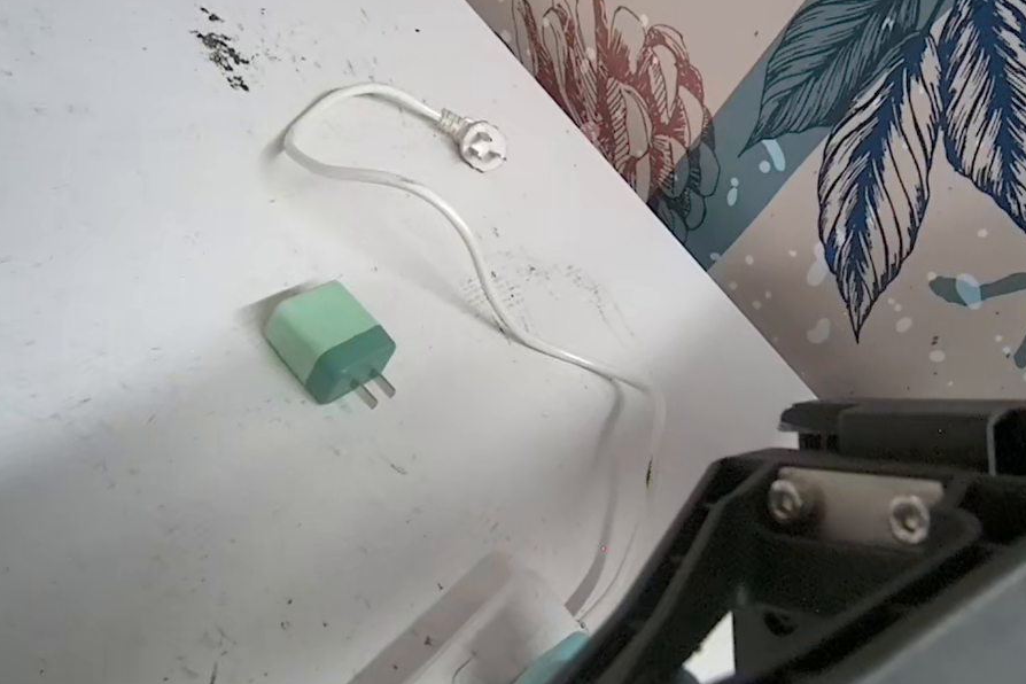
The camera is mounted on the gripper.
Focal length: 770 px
(1) Set the gripper width for the teal plug at (336, 347): how wide is it? [millimetres] Roughly is fine.
Solution: about 44 mm
(2) How far into the scene is the teal plug at (336, 347), counting from the camera? [millimetres] Roughly is fine.
Solution: about 365 mm
